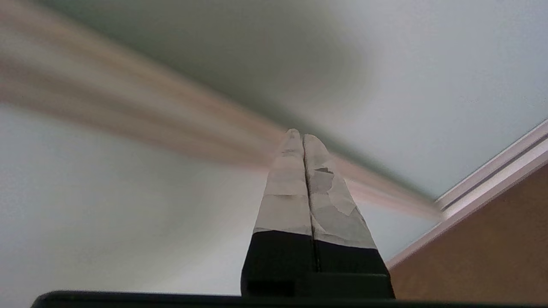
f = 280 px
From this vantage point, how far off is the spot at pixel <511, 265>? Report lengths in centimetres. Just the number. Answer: 60.4
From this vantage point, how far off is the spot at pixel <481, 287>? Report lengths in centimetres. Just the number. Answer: 61.7
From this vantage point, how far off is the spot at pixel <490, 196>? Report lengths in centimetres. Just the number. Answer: 61.6
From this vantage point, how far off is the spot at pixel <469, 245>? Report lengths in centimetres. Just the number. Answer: 65.6
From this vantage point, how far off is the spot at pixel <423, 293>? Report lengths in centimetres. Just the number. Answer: 67.3
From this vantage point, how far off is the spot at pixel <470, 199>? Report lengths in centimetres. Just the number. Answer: 61.3
